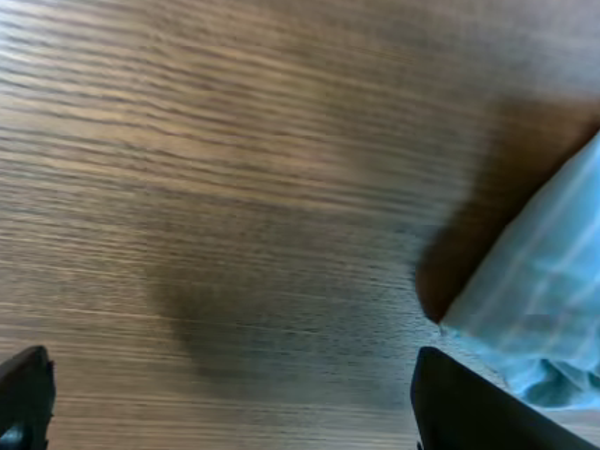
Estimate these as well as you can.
Q: Relative to my gripper, is the garment at x=567, y=310 on the left or the right?
A: right
Q: What is the projected distance from the fingertips to the garment at x=567, y=310 along the approach direction, in m? Just the number.
A: 0.045
